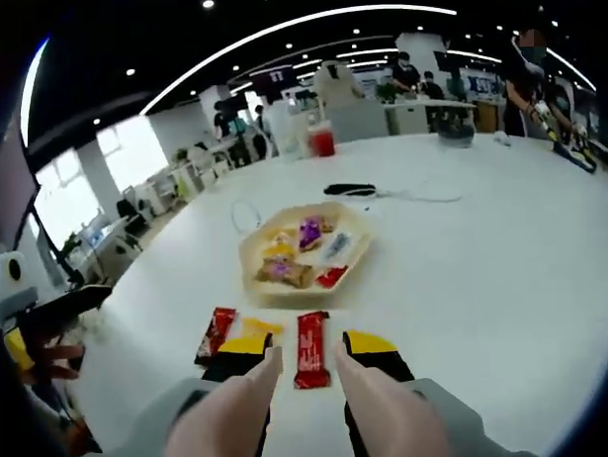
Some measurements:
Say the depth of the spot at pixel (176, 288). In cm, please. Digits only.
34.9
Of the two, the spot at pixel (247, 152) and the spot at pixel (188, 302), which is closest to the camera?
spot at pixel (188, 302)
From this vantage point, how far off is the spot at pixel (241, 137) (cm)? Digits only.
360.6
